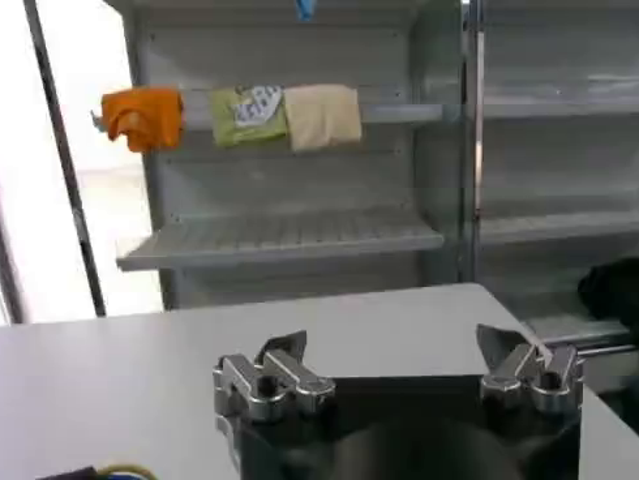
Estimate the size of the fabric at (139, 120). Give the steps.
Physical size: about 19.3 cm
Opposite edges: (102, 120), (181, 120)
Size in the image = 181 - 102 = 79 px
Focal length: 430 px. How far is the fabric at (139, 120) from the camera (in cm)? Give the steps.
Distance from the camera = focal length * physical size / size in the image = 430 * 19.3 / 79 = 105.1 cm
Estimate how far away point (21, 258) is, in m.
1.71
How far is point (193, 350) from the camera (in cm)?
54.7
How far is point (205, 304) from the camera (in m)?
1.57
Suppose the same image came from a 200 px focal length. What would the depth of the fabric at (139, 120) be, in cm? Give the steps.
Distance from the camera = focal length * physical size / size in the image = 200 * 19.3 / 79 = 48.9 cm
